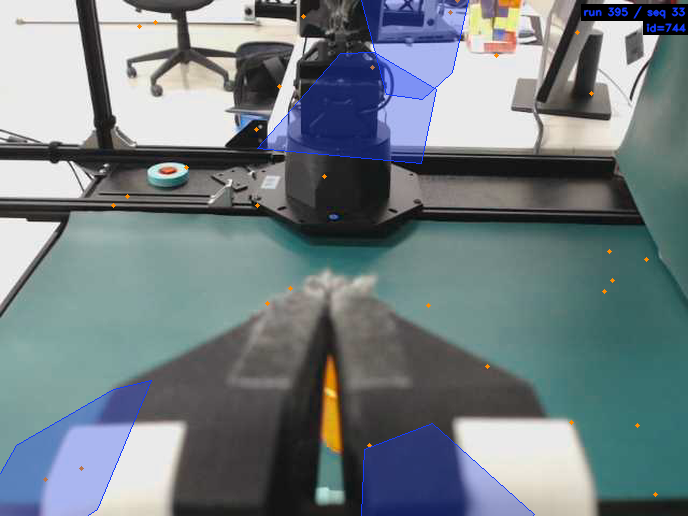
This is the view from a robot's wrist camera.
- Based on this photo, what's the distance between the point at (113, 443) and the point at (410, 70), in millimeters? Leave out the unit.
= 1436
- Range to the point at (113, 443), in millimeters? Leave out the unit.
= 79
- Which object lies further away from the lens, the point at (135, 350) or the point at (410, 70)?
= point at (410, 70)
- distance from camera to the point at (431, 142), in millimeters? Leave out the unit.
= 1074
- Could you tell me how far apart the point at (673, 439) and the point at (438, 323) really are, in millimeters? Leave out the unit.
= 217
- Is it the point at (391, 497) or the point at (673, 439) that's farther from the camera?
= point at (673, 439)
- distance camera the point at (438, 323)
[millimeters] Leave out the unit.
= 650
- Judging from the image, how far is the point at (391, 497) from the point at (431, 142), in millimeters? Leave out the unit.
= 1030
